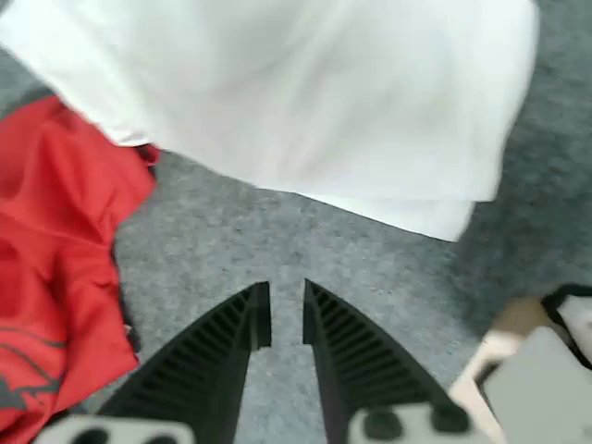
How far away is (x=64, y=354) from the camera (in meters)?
0.21

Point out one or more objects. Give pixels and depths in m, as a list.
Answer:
- white shirt (296,93): 0.190 m
- red shirt (55,260): 0.195 m

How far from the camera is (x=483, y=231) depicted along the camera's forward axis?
19.6cm

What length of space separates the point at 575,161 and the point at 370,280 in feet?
0.34

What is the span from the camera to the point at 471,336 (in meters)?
0.21

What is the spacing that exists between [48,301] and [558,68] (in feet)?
0.81

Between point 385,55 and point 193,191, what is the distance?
113mm

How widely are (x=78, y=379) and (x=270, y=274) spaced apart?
0.397 feet

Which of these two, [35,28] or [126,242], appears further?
[126,242]

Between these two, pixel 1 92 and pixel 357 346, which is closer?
pixel 357 346

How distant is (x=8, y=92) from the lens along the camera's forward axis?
0.711ft

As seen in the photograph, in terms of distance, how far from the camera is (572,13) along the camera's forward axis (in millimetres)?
166

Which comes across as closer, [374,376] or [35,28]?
[374,376]

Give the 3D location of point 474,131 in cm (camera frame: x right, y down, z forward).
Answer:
(7.9, -4.0, 18.5)

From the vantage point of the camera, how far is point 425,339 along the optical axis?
0.22 metres

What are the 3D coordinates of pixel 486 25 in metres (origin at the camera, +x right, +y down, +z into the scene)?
(0.079, -0.081, 0.172)

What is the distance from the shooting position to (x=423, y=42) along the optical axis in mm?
178

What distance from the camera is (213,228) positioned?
8.66 inches
